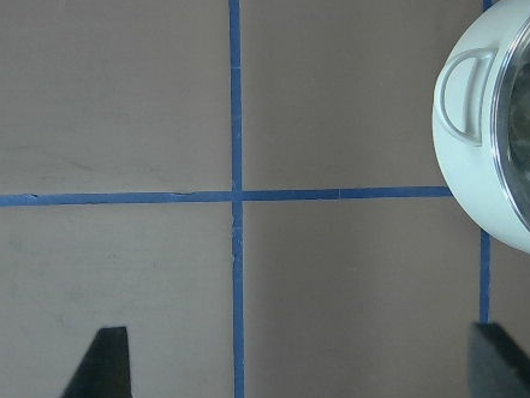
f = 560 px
Am I, at my fingertips, closer than 70 cm to the pot at (476,173)?
1) Yes
2) No
1) Yes
